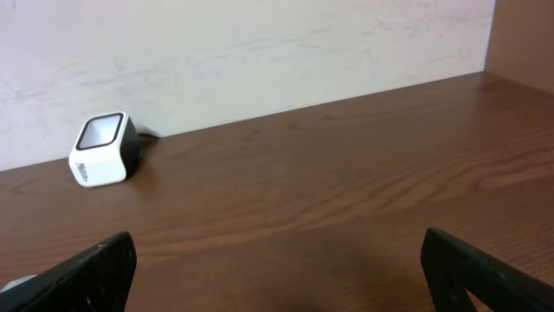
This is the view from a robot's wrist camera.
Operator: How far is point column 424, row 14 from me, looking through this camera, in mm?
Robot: approx. 544 mm
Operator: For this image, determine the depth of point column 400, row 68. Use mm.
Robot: approx. 595 mm
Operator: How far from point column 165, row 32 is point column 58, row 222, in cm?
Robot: approx. 35.8 cm
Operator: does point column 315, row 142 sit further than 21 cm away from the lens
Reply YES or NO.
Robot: YES
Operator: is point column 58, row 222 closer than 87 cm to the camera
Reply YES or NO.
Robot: YES
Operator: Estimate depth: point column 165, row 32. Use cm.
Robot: approx. 50.5 cm
